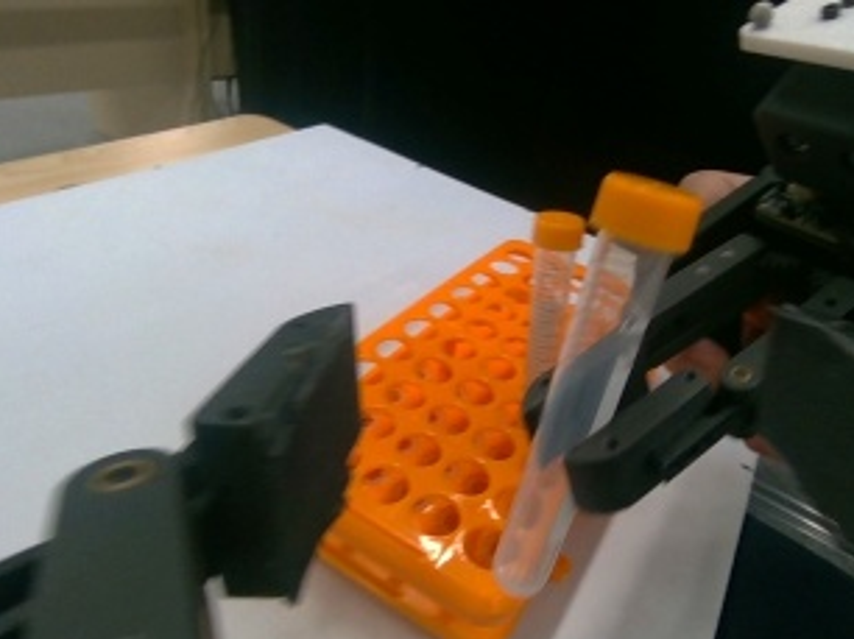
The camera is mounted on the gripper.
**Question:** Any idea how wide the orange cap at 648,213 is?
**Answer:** Close to 1.2 cm.

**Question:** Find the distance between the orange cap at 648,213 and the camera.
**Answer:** It's 11.7 cm away.

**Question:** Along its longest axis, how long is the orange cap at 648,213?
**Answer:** Roughly 2.0 cm.

